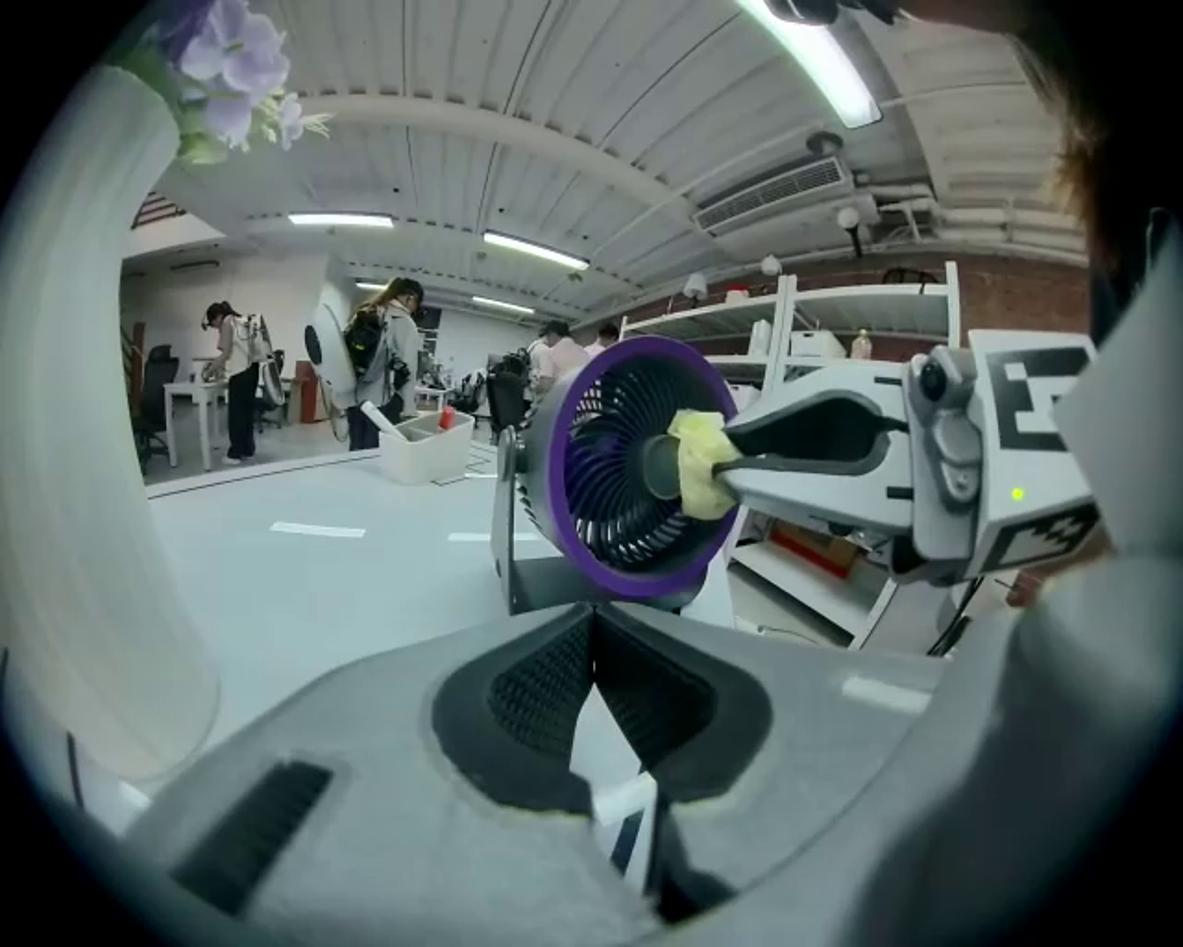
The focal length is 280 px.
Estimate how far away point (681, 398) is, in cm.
17.8
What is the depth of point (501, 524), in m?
0.162
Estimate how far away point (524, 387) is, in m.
1.534
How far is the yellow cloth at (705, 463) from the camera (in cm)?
16.3
